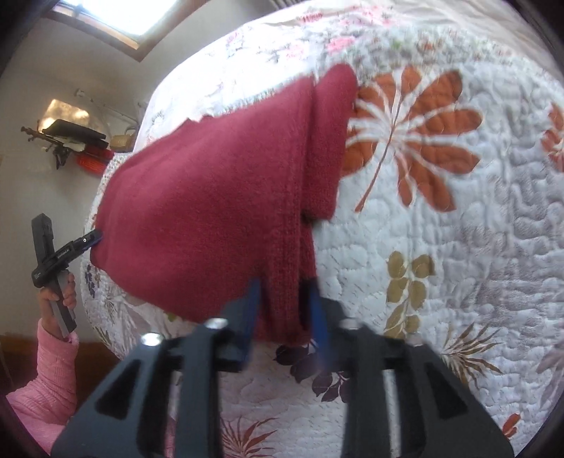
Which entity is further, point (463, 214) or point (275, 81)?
point (275, 81)

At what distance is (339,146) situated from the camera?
0.13 m

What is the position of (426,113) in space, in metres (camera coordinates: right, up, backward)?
(0.123, 0.102, -0.135)

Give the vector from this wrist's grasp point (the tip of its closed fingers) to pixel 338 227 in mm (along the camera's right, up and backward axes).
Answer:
(35, 39, -8)

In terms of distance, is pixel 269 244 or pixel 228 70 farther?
pixel 228 70

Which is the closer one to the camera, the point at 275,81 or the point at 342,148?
the point at 342,148

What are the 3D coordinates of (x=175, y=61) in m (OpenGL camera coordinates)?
(-1.008, 1.589, -1.350)

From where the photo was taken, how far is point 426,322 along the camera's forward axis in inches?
5.95

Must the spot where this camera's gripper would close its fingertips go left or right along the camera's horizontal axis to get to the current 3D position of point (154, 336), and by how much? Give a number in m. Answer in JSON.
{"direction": "left", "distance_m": 0.050}

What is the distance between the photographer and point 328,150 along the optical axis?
0.12 meters

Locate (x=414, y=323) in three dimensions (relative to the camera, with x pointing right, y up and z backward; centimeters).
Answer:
(11.5, -8.1, -15.2)

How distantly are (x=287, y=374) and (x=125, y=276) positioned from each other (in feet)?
0.65

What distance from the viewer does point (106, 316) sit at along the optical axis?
1.139 feet

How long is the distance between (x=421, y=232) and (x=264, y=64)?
68.3 cm

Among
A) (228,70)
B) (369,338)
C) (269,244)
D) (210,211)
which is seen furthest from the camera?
(228,70)

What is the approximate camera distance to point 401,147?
139 mm

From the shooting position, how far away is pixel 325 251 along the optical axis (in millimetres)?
139

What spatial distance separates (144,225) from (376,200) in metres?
0.20

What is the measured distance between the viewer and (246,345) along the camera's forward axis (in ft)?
0.23

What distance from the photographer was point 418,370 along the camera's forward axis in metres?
0.05

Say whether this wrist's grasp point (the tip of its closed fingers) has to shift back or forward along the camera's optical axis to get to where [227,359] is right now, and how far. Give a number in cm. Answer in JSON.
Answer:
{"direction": "back", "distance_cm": 6.6}

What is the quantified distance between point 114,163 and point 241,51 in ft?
2.10

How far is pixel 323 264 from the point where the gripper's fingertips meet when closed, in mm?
31

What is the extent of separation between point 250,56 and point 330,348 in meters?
0.87

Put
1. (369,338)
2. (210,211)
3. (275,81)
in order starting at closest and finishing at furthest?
(369,338)
(210,211)
(275,81)

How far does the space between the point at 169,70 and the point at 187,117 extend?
1.54 metres

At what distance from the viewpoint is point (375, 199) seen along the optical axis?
13.6 cm
